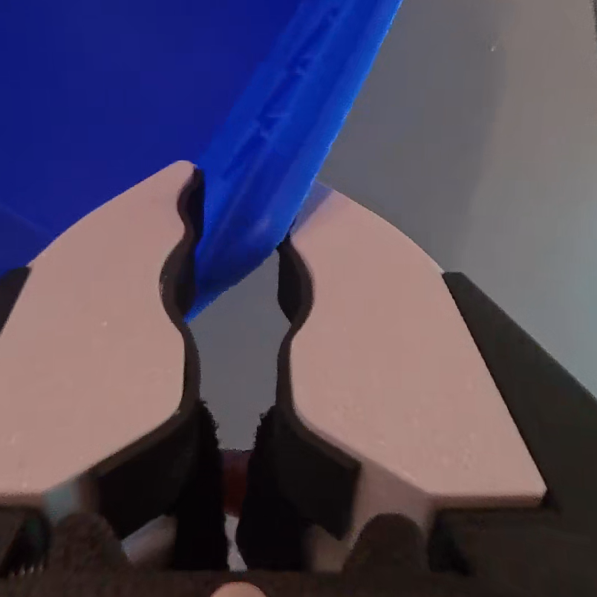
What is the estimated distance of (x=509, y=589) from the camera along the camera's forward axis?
0.209 ft

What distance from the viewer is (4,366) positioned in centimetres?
7.6

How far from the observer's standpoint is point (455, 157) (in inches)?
11.60

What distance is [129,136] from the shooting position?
0.705 ft

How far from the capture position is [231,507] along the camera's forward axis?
222mm

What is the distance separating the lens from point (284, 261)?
0.103m

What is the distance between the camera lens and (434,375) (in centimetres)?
8.2

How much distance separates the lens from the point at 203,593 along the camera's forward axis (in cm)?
5.6

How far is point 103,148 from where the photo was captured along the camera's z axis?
0.210 m
